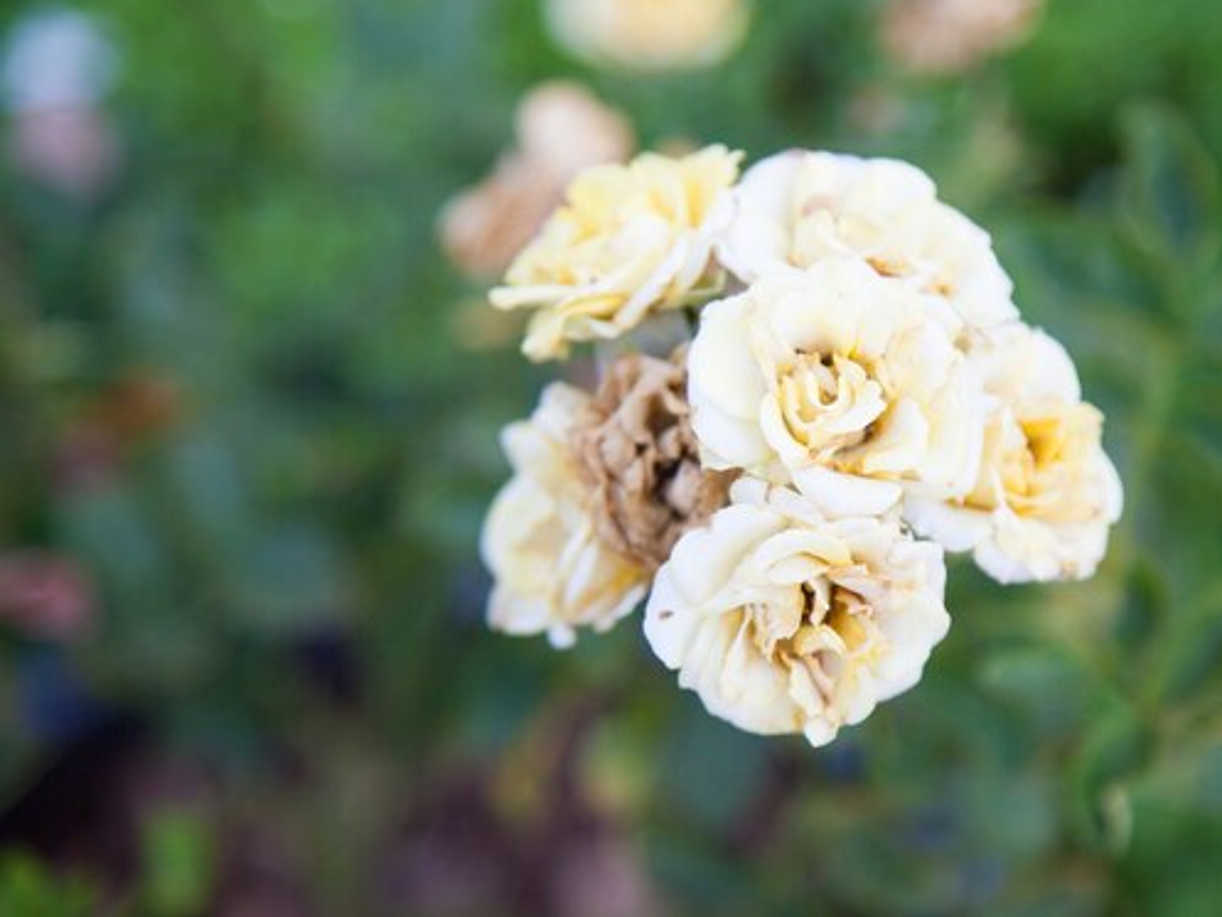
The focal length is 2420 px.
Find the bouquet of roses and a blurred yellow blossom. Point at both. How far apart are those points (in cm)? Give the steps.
Bouquet of roses: pixel (783, 428), depth ≈ 38.0 cm
Blurred yellow blossom: pixel (620, 249), depth ≈ 40.8 cm
Gap in the image plane ≈ 4.0 cm
Depth gap = 40.8 - 38.0 = 2.8 cm
Distance = sqrt(gap in the image plane^2 + depth gap^2) = sqrt(4.0^2 + 2.8^2) = 4.9 cm
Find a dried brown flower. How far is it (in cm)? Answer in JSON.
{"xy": [645, 460], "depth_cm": 40.0}
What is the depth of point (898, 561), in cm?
37.7
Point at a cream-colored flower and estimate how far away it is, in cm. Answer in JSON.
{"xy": [797, 613], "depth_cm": 38.0}
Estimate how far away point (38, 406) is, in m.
0.668
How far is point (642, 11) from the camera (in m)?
0.652
